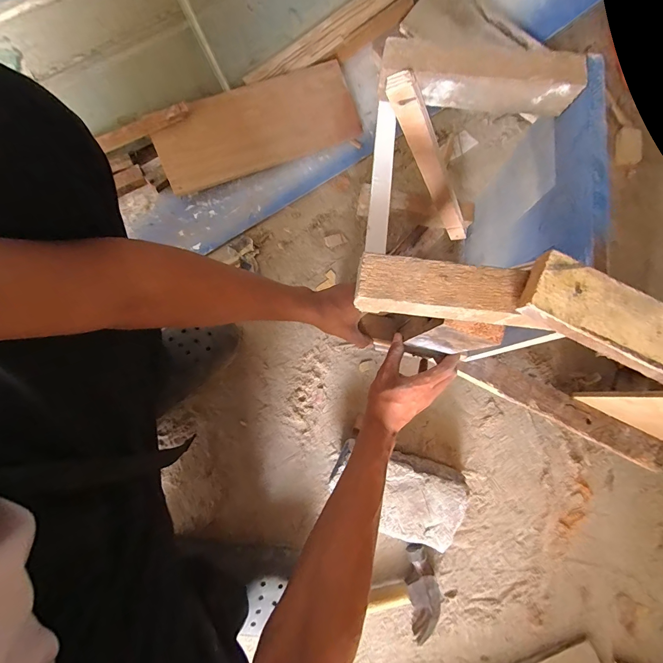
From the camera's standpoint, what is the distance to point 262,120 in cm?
63.4

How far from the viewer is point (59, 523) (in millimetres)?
294

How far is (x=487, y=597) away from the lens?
55.3 cm

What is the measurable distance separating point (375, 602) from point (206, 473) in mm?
339

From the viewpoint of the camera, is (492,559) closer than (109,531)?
No

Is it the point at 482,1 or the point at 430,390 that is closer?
the point at 430,390

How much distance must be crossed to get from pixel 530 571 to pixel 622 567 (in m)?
0.162

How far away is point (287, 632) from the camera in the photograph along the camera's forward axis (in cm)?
28.1

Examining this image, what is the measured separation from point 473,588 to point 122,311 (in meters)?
0.662

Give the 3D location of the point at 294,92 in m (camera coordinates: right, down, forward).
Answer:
(-0.072, -0.459, 0.644)

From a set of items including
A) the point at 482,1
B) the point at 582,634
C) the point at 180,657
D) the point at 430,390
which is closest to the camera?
the point at 180,657

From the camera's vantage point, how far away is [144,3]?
0.549 m

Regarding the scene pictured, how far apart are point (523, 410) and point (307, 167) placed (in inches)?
24.25

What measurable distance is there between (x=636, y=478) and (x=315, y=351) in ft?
1.989

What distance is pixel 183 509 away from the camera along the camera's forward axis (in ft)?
1.846

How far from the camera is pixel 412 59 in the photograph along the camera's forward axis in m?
0.333

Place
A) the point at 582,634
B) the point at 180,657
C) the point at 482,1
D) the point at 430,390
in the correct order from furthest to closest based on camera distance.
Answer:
the point at 482,1 > the point at 582,634 > the point at 430,390 > the point at 180,657

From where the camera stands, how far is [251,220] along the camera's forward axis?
2.132ft

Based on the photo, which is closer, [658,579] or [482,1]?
[658,579]

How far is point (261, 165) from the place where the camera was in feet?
2.126

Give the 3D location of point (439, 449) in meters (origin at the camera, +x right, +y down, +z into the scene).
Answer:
(0.189, 0.207, 0.589)

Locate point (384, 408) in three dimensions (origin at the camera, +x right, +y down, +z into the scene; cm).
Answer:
(6.8, 9.9, 43.4)

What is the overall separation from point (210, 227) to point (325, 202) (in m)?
0.228
